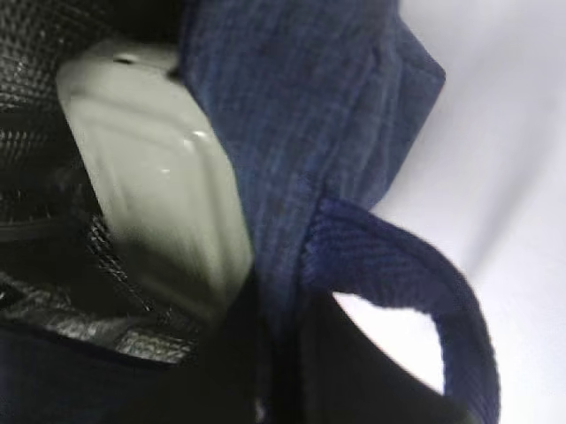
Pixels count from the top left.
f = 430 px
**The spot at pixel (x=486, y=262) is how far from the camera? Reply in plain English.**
Somewhere near 25.3 centimetres.

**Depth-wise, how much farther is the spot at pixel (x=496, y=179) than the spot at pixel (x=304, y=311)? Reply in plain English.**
Just about 16.1 centimetres.

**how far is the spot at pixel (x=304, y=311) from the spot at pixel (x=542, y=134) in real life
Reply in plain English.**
approx 21.6 centimetres

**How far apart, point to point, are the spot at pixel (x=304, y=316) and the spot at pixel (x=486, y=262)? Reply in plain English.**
Estimated: 20.2 centimetres.

